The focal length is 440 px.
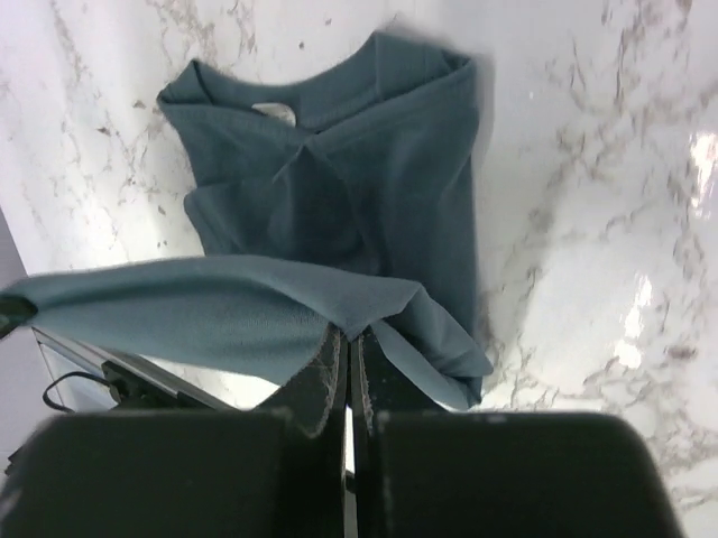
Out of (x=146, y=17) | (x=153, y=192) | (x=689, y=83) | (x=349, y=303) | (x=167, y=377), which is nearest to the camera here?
(x=349, y=303)

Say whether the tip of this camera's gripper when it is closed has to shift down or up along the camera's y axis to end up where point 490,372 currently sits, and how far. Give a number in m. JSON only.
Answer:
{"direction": "down", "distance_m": 0.045}

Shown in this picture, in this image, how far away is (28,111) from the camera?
445mm

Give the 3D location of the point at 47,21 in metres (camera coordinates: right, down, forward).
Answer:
(-0.264, -0.212, 0.371)

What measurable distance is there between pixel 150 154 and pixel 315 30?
200 millimetres

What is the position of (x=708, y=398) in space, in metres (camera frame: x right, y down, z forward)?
(0.179, 0.066, 0.222)

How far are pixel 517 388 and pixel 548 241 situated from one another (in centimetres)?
10.2

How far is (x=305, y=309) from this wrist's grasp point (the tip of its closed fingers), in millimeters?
26

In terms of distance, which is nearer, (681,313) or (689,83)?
(689,83)

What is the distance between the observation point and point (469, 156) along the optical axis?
9.06 inches

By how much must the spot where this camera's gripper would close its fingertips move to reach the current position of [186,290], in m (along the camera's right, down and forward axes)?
(-0.084, -0.010, 0.073)

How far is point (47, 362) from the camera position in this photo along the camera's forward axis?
0.750 metres

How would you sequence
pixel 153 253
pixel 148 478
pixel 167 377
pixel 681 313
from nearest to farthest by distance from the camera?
pixel 148 478 < pixel 681 313 < pixel 153 253 < pixel 167 377

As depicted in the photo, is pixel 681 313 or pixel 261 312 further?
pixel 681 313

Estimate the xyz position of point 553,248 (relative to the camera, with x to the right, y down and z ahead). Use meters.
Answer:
(0.104, -0.012, 0.231)

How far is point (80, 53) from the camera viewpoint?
14.39 inches

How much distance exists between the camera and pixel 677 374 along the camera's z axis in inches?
8.85

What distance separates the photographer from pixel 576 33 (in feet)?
0.617

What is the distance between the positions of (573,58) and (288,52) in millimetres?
160

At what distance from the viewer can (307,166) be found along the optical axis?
277mm

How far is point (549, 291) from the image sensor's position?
0.794 ft

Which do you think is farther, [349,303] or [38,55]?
[38,55]

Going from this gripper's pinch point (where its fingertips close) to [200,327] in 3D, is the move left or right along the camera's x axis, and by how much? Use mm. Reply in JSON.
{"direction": "left", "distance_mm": 74}

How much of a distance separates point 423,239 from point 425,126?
0.064 m

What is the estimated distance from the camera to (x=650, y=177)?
0.643 ft

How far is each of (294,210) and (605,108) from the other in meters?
0.184

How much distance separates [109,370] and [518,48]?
61.6 cm
